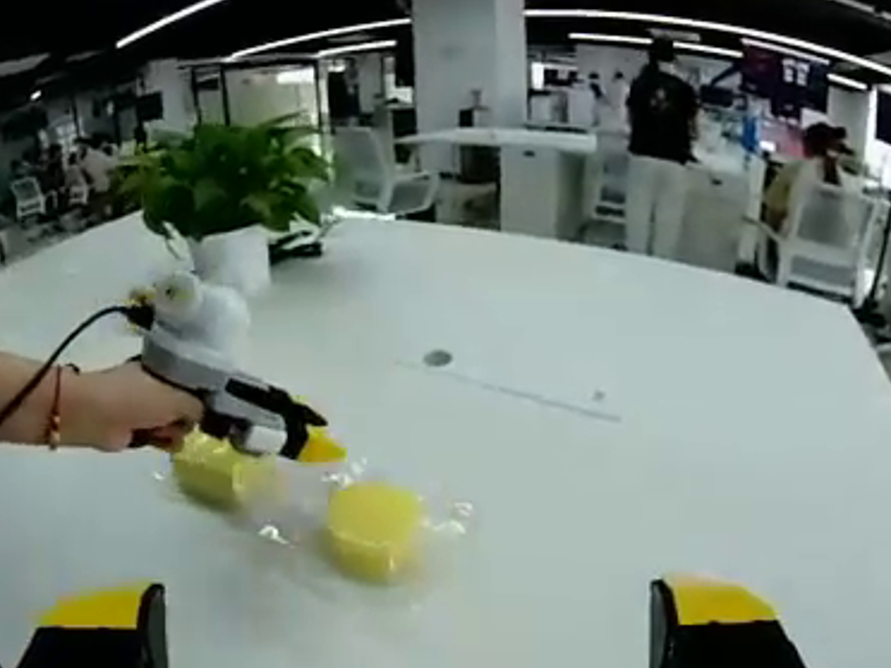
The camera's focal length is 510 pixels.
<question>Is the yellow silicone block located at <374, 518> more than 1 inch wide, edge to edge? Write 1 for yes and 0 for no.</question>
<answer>1</answer>
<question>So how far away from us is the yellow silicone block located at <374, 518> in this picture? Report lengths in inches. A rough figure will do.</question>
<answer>Around 15 inches.</answer>
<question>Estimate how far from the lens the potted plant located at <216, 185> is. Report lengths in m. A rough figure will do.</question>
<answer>0.72 metres from the camera.</answer>
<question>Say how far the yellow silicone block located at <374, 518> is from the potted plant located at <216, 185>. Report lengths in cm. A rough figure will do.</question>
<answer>Around 60 centimetres, point to point.</answer>
